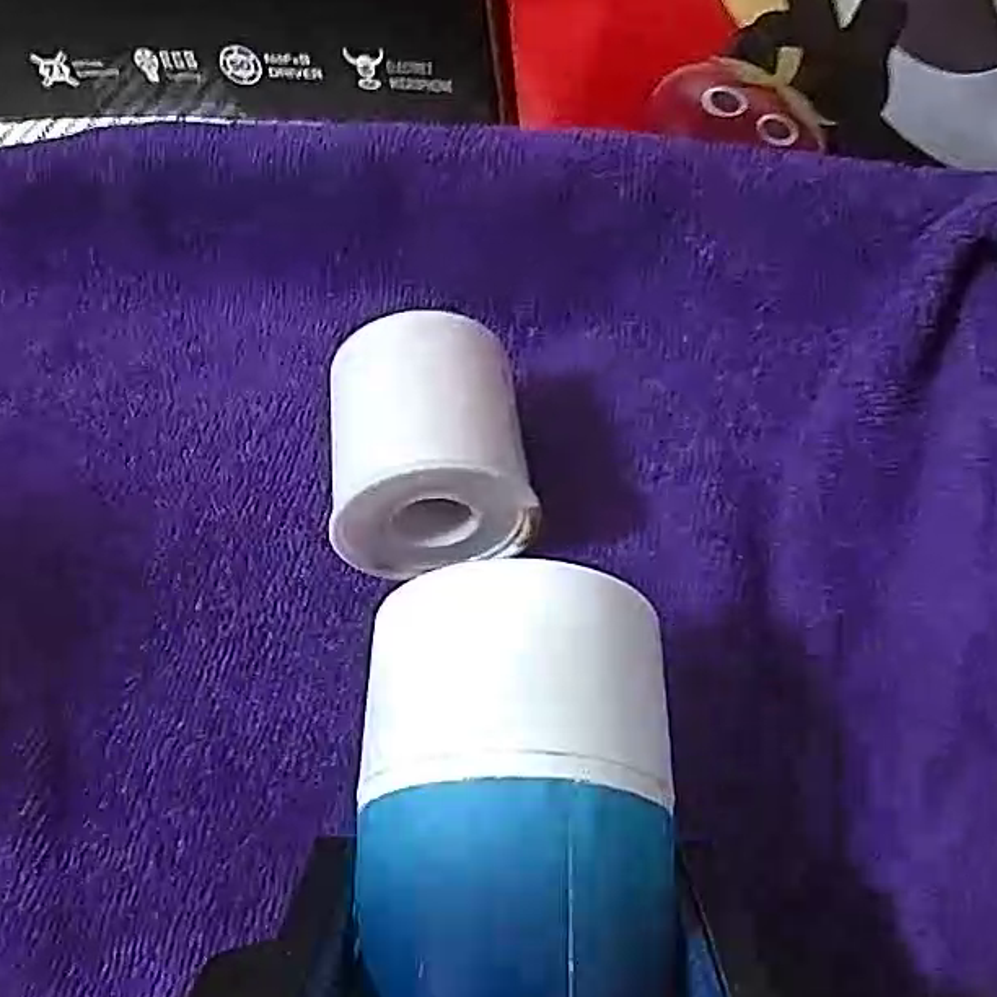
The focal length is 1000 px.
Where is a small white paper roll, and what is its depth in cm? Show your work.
Location: (427, 465)
Edge pixels: (329, 462), (521, 423)
Apparent size = sqrt((521 - 329)**2 + (462 - 423)**2) = 196 px
True size ~ 2.7 cm
Depth = focal length * true size / apparent size = 1000 * 2.7 / 196 = 13.8 cm
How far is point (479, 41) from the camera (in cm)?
18.9
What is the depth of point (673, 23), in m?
0.153
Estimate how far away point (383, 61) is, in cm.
20.0
